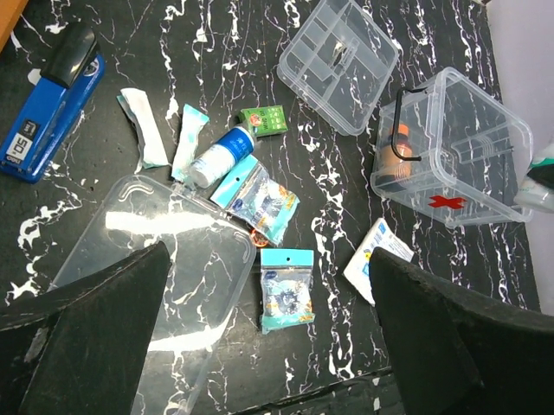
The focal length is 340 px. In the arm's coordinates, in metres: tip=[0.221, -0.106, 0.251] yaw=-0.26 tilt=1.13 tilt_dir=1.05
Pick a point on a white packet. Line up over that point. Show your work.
White packet: at (137, 108)
Spot straight below the gripper: (159, 266)
Error right in the picture ≈ -0.037 m
Error up in the picture ≈ 0.163 m
Picture right, in the arm's axes = (cos(yaw), sin(yaw)) = (cos(-0.26), sin(-0.26)) = (0.966, -0.257)
Picture up, in the arm's axes = (-sin(yaw), cos(yaw)) = (0.257, 0.966)
Move = error right × picture right + error up × picture up = -0.037 × (0.966, -0.257) + 0.163 × (0.257, 0.966) = (0.006, 0.167) m
Target = tip + move = (0.221, -0.106) + (0.006, 0.167) = (0.227, 0.061) m
Length of the move = √(0.006² + 0.167²) = 0.167 m
Lined up before the move (within 0.02 m)? 0.167 ≥ 0.02, so no
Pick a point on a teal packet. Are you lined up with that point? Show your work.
Teal packet: at (287, 268)
Spot straight below the gripper: (159, 266)
Error right in the picture ≈ 0.147 m
Error up in the picture ≈ 0.000 m
Picture right, in the arm's axes = (cos(yaw), sin(yaw)) = (cos(-0.26), sin(-0.26)) = (0.966, -0.257)
Picture up, in the arm's axes = (-sin(yaw), cos(yaw)) = (0.257, 0.966)
Move = error right × picture right + error up × picture up = 0.147 × (0.966, -0.257) + 0.000 × (0.257, 0.966) = (0.142, -0.038) m
Target = tip + move = (0.221, -0.106) + (0.142, -0.038) = (0.363, -0.144) m
Length of the move = √(0.142² + (-0.038)²) = 0.147 m
Lined up (within 0.02 m)? 0.147 ≥ 0.02, so no
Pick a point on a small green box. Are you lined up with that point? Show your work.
Small green box: at (266, 120)
Spot straight below the gripper: (159, 266)
Error right in the picture ≈ 0.111 m
Error up in the picture ≈ 0.178 m
Picture right, in the arm's axes = (cos(yaw), sin(yaw)) = (cos(-0.26), sin(-0.26)) = (0.966, -0.257)
Picture up, in the arm's axes = (-sin(yaw), cos(yaw)) = (0.257, 0.966)
Move = error right × picture right + error up × picture up = 0.111 × (0.966, -0.257) + 0.178 × (0.257, 0.966) = (0.153, 0.143) m
Target = tip + move = (0.221, -0.106) + (0.153, 0.143) = (0.374, 0.037) m
Length of the move = √(0.153² + 0.143²) = 0.209 m
Lined up (within 0.02 m)? 0.209 ≥ 0.02, so no
